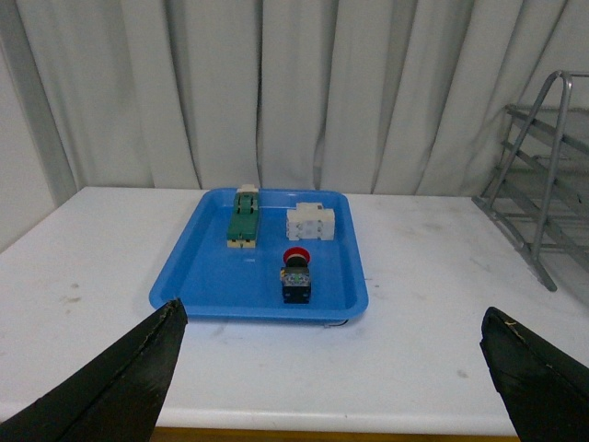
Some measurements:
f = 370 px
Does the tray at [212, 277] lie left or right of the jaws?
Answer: Left
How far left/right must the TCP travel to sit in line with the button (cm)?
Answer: Left by 0.5 cm
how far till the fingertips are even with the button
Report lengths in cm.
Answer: Approximately 30.0 cm
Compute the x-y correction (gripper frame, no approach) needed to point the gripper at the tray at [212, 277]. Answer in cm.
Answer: Left by 12.2 cm, down by 24.6 cm
